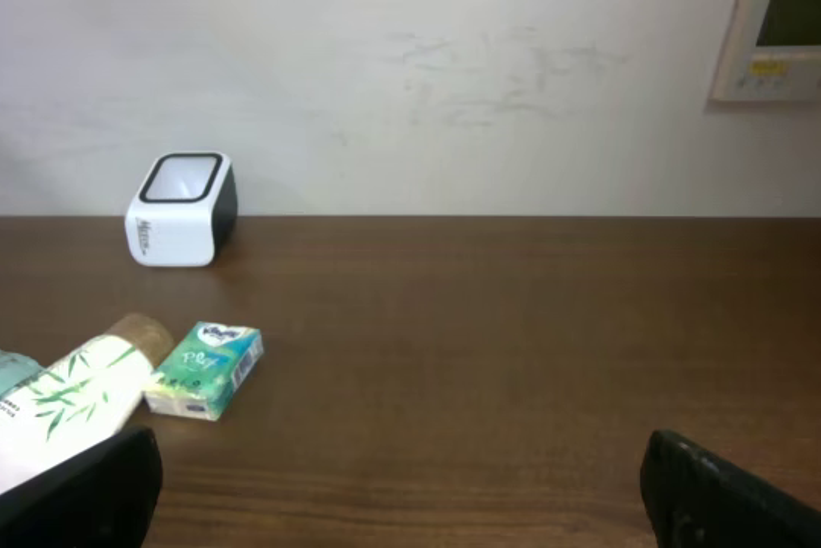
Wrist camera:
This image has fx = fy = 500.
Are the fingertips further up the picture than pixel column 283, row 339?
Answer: No.
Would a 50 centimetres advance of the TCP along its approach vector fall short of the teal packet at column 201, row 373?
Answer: no
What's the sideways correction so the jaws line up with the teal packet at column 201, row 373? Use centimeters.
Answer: It comes to 13.3 centimetres to the left.
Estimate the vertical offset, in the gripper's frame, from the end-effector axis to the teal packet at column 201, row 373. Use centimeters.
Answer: Move the gripper 12.6 centimetres down.
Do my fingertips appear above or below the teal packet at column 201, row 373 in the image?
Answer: The fingertips appear below the teal packet at column 201, row 373 in the image.
